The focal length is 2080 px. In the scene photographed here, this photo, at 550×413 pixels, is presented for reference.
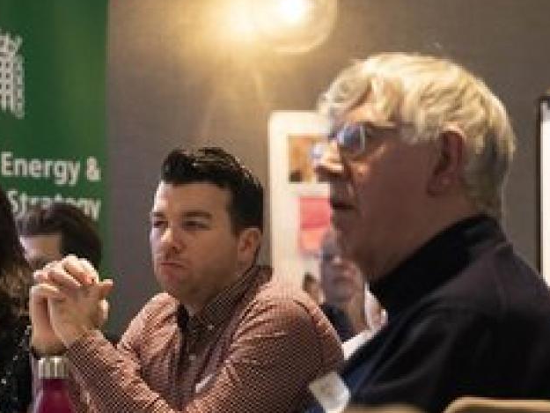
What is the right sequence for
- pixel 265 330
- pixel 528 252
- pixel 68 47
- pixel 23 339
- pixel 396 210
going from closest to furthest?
pixel 396 210 → pixel 265 330 → pixel 23 339 → pixel 68 47 → pixel 528 252

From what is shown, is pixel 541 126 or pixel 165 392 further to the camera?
pixel 541 126

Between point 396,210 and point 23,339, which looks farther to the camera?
point 23,339

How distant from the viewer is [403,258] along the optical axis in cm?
303

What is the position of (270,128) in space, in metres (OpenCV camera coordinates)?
(-0.02, -0.30, 8.13)

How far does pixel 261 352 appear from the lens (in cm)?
392

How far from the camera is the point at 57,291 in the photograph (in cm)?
397

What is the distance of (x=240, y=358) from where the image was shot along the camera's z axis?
3.92 metres

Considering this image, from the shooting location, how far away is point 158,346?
4.41 metres

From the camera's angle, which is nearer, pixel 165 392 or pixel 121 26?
pixel 165 392

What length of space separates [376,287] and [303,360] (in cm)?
98

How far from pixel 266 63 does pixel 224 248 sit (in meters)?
3.97

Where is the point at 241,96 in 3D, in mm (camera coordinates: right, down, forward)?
(-129, -426, 8106)

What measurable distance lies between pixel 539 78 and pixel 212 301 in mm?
4776

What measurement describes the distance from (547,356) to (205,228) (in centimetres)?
158

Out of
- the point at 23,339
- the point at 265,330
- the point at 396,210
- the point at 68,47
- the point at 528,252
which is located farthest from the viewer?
the point at 528,252

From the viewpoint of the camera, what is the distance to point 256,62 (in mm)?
8151

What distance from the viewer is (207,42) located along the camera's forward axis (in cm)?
805

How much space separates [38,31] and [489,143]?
4.44 metres

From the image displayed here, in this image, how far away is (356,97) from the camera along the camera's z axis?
316cm

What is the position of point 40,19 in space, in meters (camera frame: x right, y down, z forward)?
(-0.83, -0.66, 7.38)

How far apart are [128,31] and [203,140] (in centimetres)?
52

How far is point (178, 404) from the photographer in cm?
433
